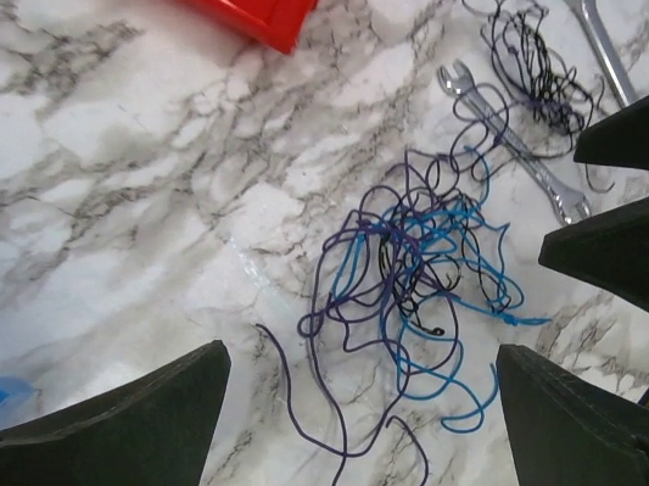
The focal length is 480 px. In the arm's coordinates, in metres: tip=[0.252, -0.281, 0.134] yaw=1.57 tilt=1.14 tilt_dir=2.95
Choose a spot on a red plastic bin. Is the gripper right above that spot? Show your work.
Red plastic bin: at (273, 21)
Going straight down, the gripper lands at: (293, 378)
Error right in the picture ≈ -0.026 m
Error up in the picture ≈ 0.179 m
Picture right, in the arm's axes = (cos(yaw), sin(yaw)) = (cos(1.57), sin(1.57)) = (0.001, 1.000)
Picture up, in the arm's axes = (-sin(yaw), cos(yaw)) = (-1.000, 0.001)
Move = error right · picture right + error up · picture up = -0.026 · (0.001, 1.000) + 0.179 · (-1.000, 0.001) = (-0.179, -0.026) m
Target = tip + move = (0.252, -0.281) + (-0.179, -0.026) = (0.073, -0.307) m
Length of the move = √((-0.179)² + (-0.026)²) = 0.181 m
Lined up (within 0.02 m)? 0.181 ≥ 0.02, so no
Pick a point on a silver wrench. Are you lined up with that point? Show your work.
Silver wrench: at (570, 204)
Going straight down, the gripper lands at: (293, 378)
Error right in the picture ≈ 0.195 m
Error up in the picture ≈ 0.127 m
Picture right, in the arm's axes = (cos(yaw), sin(yaw)) = (cos(1.57), sin(1.57)) = (0.001, 1.000)
Picture up, in the arm's axes = (-sin(yaw), cos(yaw)) = (-1.000, 0.001)
Move = error right · picture right + error up · picture up = 0.195 · (0.001, 1.000) + 0.127 · (-1.000, 0.001) = (-0.127, 0.195) m
Target = tip + move = (0.252, -0.281) + (-0.127, 0.195) = (0.125, -0.086) m
Length of the move = √((-0.127)² + 0.195²) = 0.233 m
Lined up (within 0.02 m)? 0.233 ≥ 0.02, so no
